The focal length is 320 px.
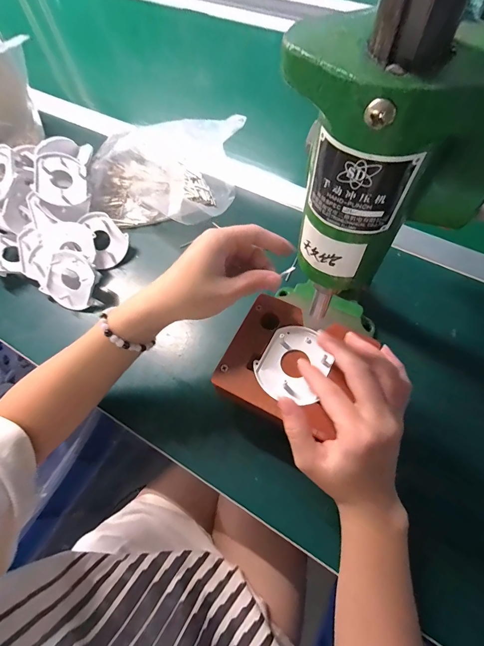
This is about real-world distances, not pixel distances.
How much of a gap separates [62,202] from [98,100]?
1.499 m

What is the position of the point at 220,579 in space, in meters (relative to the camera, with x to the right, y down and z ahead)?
(-0.024, 0.292, 0.366)

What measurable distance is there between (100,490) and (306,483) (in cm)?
64.2

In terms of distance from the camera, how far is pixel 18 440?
0.266 meters

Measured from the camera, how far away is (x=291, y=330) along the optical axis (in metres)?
0.293

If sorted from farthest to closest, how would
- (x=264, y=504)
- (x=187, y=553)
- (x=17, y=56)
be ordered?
(x=17, y=56) > (x=187, y=553) > (x=264, y=504)

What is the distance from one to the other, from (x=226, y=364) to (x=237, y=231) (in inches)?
4.44

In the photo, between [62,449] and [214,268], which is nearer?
[214,268]

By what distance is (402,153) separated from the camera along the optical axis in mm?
99

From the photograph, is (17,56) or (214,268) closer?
(214,268)

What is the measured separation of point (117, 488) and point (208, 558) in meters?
0.475

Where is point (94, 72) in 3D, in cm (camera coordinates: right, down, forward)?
(-64.6, -109.9, 140.9)

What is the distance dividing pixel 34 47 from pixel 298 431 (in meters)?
1.660

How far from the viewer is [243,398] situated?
10.74 inches

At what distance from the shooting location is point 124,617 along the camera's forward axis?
31.5cm

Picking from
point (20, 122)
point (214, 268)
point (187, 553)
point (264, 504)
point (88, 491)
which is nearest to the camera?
point (214, 268)

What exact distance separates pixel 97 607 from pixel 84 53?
1.792 m

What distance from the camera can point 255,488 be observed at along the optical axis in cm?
30.6

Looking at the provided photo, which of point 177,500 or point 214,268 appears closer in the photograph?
point 214,268

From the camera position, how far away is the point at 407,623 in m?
0.228

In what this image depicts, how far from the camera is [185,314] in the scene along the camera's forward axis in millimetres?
250

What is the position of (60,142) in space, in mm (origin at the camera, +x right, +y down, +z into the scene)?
(-249, -248, 442)

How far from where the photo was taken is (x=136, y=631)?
0.308 metres
